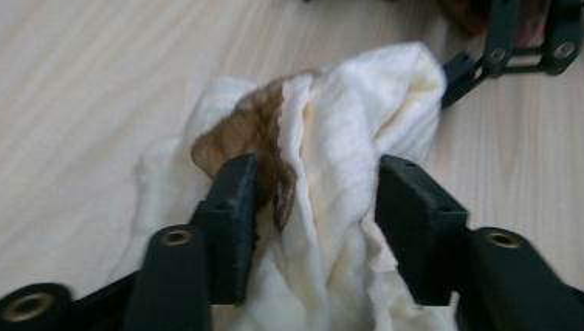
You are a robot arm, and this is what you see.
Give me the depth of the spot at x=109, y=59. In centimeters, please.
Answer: 15.9 cm
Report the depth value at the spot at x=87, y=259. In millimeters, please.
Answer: 121 mm
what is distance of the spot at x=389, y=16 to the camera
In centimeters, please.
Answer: 21.0 cm
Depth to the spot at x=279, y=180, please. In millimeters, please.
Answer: 95 mm
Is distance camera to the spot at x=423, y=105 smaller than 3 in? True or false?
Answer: false
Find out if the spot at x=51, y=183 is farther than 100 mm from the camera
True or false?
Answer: true
